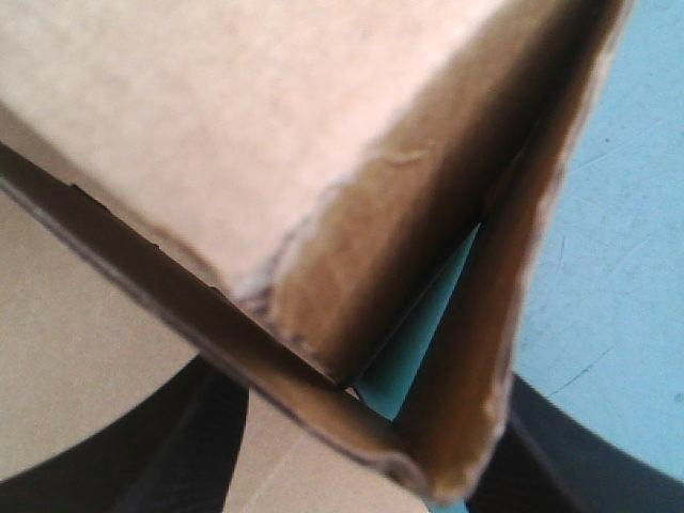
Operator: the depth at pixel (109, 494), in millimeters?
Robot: roughly 61mm
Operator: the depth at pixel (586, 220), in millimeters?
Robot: roughly 243mm
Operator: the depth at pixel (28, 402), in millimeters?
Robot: roughly 262mm
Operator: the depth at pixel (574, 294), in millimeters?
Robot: roughly 237mm
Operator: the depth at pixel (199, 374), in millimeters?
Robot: roughly 97mm
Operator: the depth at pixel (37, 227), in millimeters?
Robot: roughly 284mm
